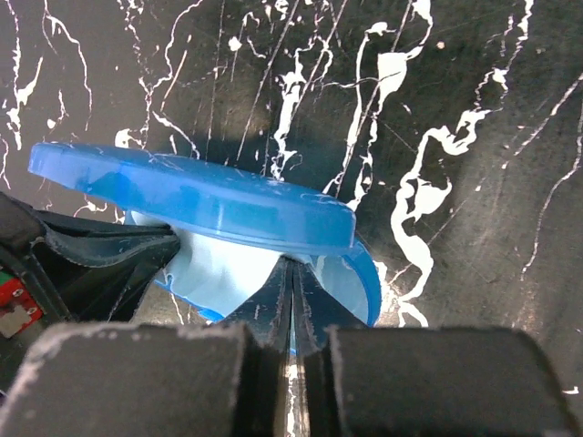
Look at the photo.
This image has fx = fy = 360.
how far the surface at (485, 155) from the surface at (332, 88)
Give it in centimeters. 8
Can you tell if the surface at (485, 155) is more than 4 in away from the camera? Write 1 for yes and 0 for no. 1
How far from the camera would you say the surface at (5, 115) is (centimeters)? 24
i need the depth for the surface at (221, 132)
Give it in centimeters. 19
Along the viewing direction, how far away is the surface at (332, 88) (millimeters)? 173
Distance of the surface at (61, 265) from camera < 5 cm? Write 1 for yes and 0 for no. 0
